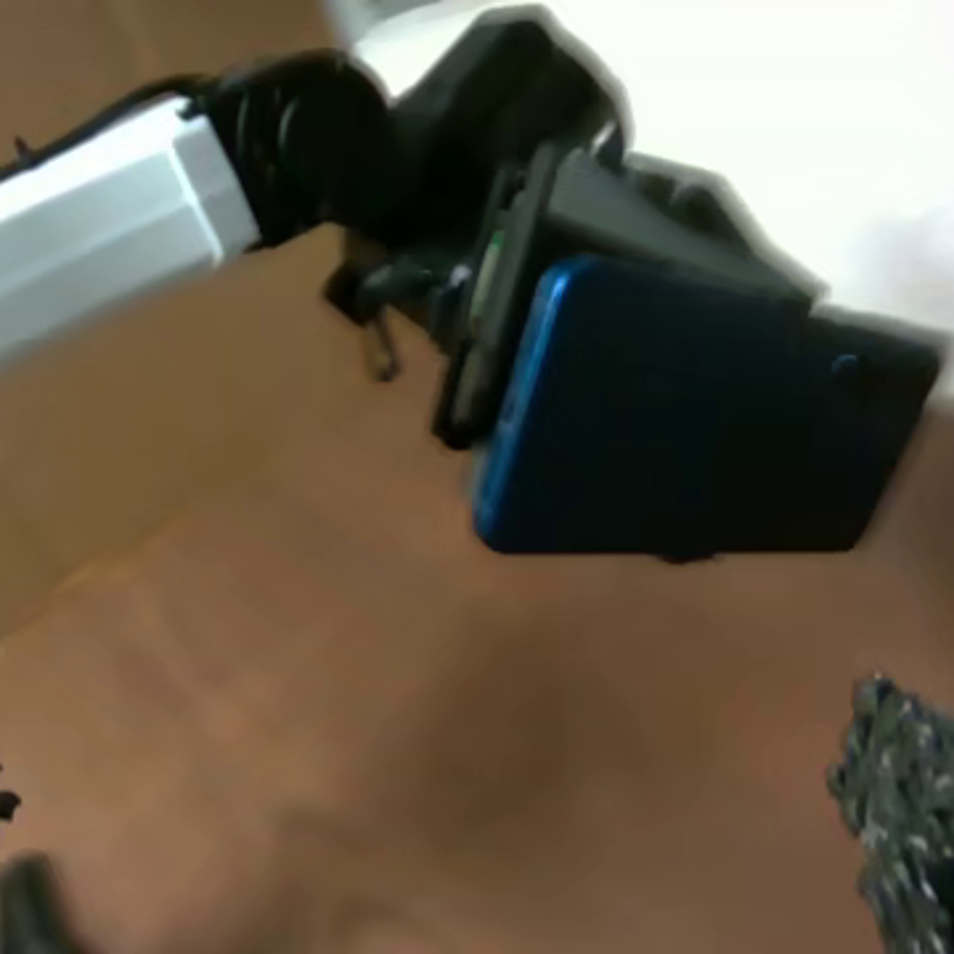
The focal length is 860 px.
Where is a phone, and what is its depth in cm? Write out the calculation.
Position in the image: (714, 409)
Opposite edges: (673, 557), (740, 287)
Size in the image = √((740 − 673)² + (557 − 287)²) = 278 px
Real size ≈ 6.6 cm
Depth = focal length × real size ÷ size in the image = 860 × 6.6 ÷ 278 = 20.4 cm
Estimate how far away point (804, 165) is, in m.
0.610
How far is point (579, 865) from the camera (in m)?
0.490
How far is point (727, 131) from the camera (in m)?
0.644
